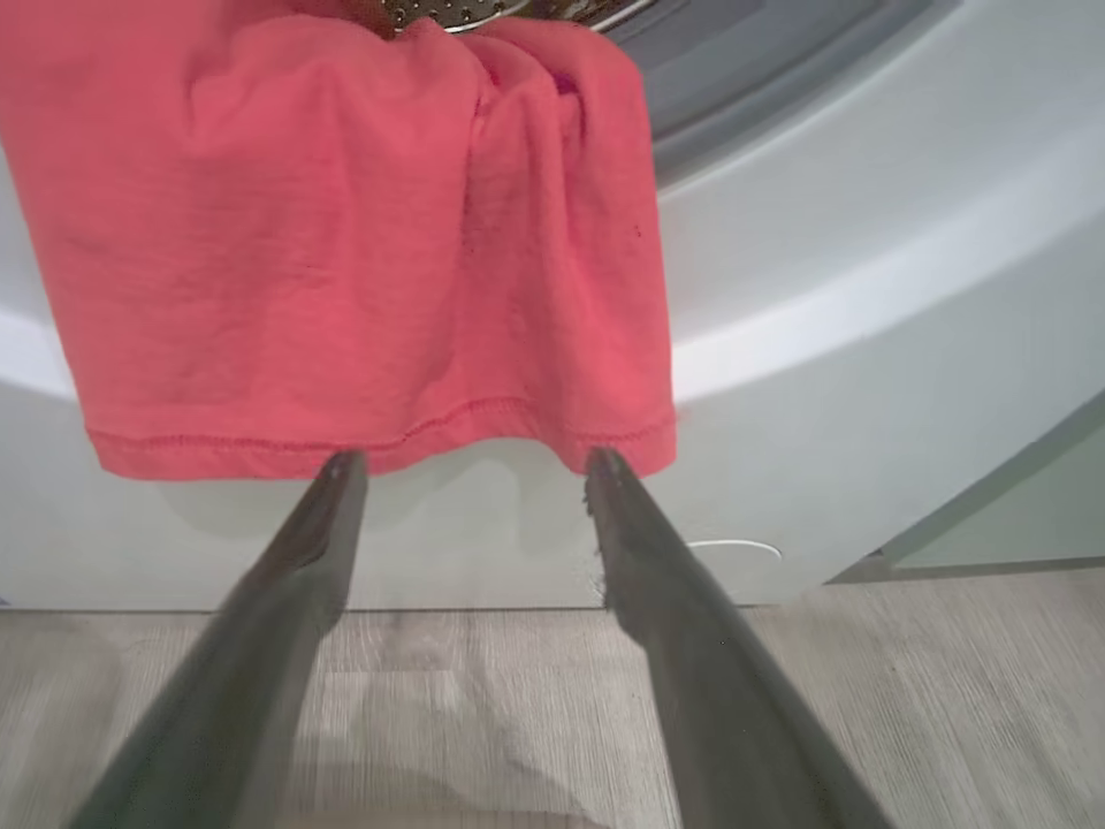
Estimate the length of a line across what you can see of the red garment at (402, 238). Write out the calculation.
Actual size ≈ 15.8 cm
Edges: (33, 241), (660, 236)
Apparent size = sqrt((660 - 33)^2 + (241 - 236)^2) = 627 px
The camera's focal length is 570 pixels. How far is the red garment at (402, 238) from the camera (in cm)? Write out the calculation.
Distance from the camera = focal length * actual size / apparent size = 570 * 15.8 / 627 = 14.4 cm
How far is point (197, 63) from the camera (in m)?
0.135
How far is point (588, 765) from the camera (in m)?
0.358
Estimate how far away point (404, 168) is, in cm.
14.0
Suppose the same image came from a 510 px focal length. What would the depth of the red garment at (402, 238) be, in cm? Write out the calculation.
Distance from the camera = focal length * actual size / apparent size = 510 * 15.8 / 627 = 12.9 cm
